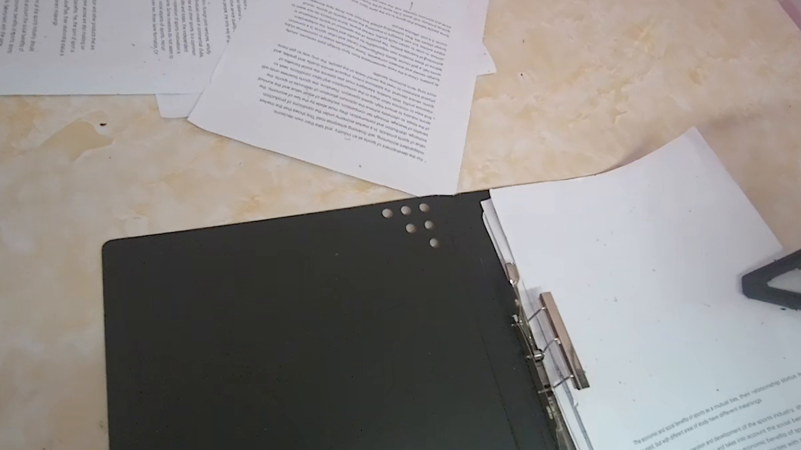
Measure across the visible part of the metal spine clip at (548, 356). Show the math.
Physical span ≈ 3.4 cm
Opposite edges: (528, 364), (573, 347)
Span in the image = √((573 − 528)² + (364 − 347)²) = 48 px
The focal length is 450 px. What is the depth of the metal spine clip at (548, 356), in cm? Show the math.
Distance from the camera = focal length × physical span ÷ span in the image = 450 × 3.4 ÷ 48 = 31.9 cm
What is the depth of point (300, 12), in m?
0.402
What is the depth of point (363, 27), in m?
0.413
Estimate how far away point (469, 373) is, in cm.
31.0
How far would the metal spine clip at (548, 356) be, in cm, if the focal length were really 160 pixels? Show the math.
Distance from the camera = focal length × physical span ÷ span in the image = 160 × 3.4 ÷ 48 = 11.3 cm
